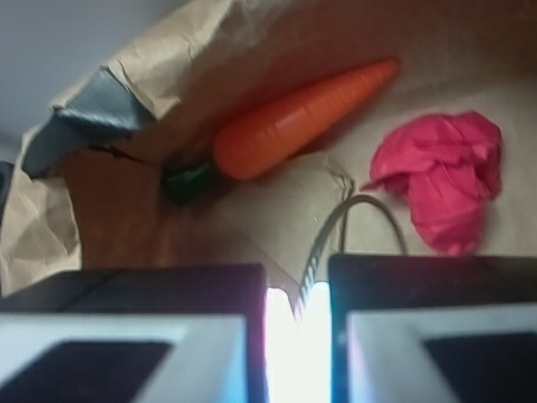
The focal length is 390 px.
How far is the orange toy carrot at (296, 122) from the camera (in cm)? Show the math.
Physical size ~ 12.8 cm
Edge pixels: (164, 189), (396, 72)
Size in the image = sqrt((396 - 164)**2 + (189 - 72)**2) = 260 px
Depth = focal length * physical size / size in the image = 390 * 12.8 / 260 = 19.2 cm
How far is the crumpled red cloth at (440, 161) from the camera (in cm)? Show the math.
Physical size ~ 5.1 cm
Edge pixels: (414, 228), (460, 114)
Size in the image = sqrt((460 - 414)**2 + (228 - 114)**2) = 123 px
Depth = focal length * physical size / size in the image = 390 * 5.1 / 123 = 16.2 cm
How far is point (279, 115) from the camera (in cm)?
18.4
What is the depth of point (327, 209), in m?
0.195
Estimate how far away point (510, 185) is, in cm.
16.8
